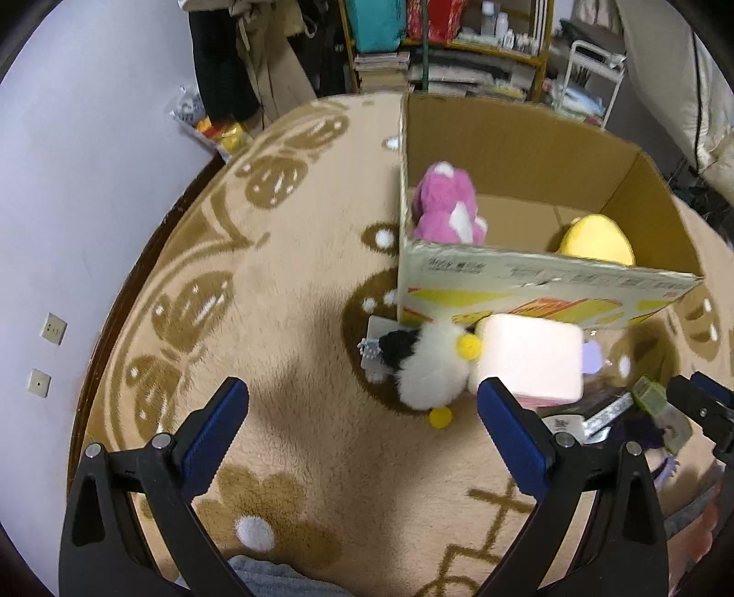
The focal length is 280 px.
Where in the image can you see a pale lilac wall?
(69, 193)

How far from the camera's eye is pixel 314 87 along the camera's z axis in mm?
851

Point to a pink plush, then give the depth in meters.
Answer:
(447,211), 0.182 meters

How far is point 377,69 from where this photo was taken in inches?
29.38

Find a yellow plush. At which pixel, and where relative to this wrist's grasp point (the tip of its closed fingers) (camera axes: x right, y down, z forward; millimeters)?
(596, 241), offset (192, -82, 40)

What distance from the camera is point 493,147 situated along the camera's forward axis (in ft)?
0.652

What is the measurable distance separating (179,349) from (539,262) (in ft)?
0.972

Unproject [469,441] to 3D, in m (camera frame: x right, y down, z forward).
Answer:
(0.077, 0.102, 0.176)

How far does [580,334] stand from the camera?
147 millimetres

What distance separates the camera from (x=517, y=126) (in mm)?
173

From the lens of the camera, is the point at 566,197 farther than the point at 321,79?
No

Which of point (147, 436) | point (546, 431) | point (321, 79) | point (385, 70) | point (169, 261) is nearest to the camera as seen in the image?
point (546, 431)

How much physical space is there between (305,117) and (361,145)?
0.162 meters

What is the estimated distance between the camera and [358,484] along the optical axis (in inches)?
6.62

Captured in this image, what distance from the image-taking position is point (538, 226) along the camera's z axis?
0.235 metres

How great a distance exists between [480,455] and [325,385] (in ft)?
0.416

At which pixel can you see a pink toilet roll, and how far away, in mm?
(527,358), 149 mm

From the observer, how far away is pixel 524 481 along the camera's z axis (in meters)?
0.061

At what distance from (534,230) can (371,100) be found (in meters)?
0.350

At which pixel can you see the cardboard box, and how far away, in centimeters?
(527, 285), 13.2 centimeters

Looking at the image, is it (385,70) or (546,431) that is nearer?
(546,431)

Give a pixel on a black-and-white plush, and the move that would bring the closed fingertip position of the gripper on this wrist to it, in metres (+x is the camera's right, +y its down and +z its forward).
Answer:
[426,362], offset (0.037, 0.002, 0.028)

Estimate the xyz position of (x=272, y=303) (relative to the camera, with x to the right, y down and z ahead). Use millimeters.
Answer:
(-78, 3, 236)
